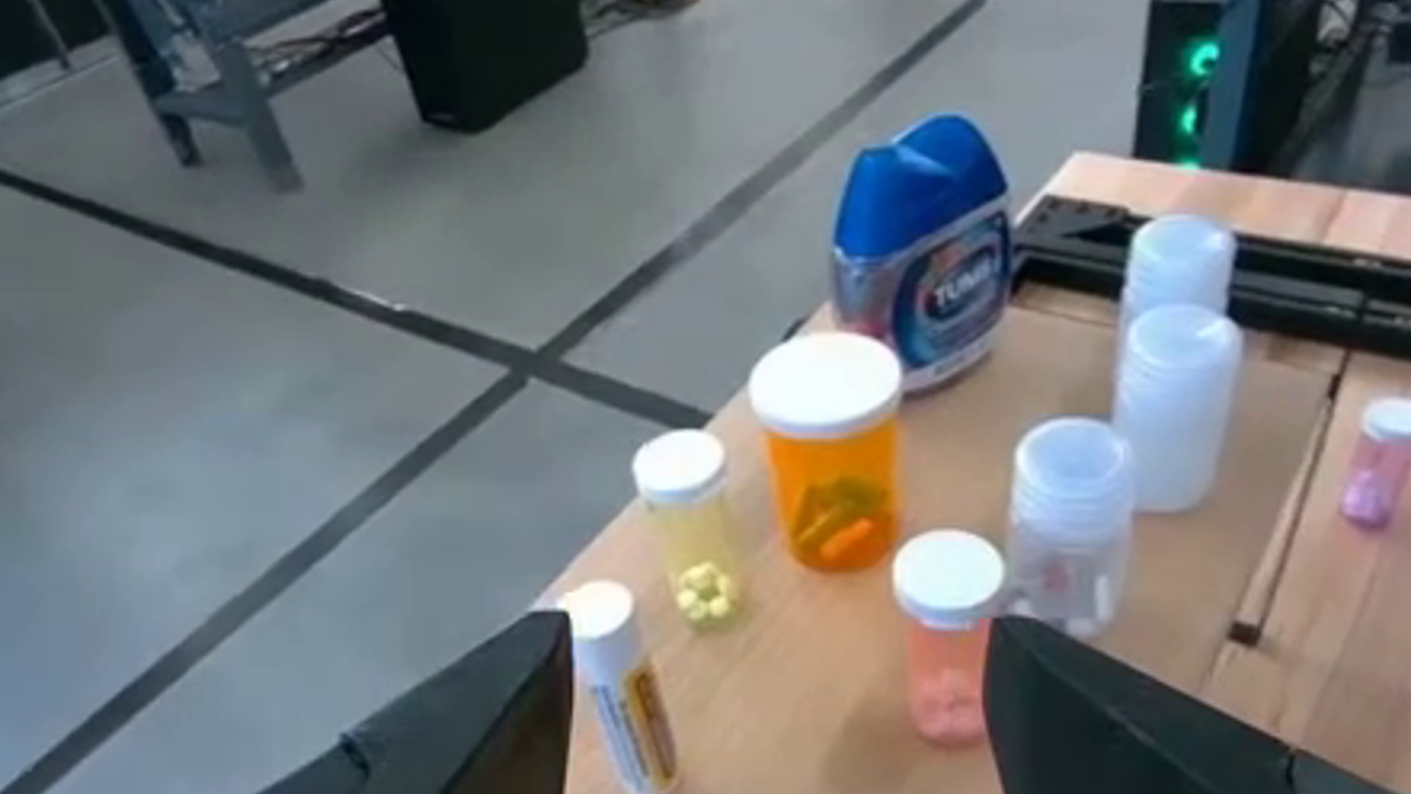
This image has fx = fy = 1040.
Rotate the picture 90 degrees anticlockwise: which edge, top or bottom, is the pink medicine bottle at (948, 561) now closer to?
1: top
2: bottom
1
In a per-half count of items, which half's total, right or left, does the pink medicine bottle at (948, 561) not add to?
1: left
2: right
1
